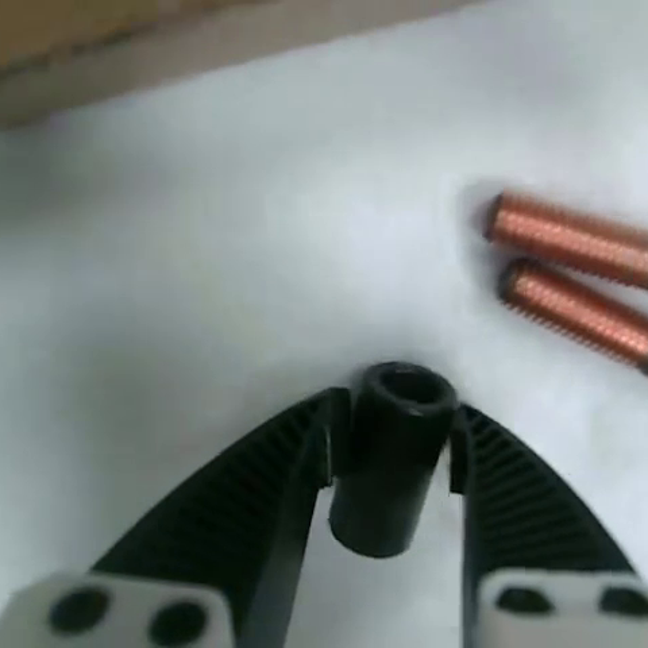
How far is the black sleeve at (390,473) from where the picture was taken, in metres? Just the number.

0.113

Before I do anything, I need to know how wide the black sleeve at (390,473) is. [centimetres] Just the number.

1.8

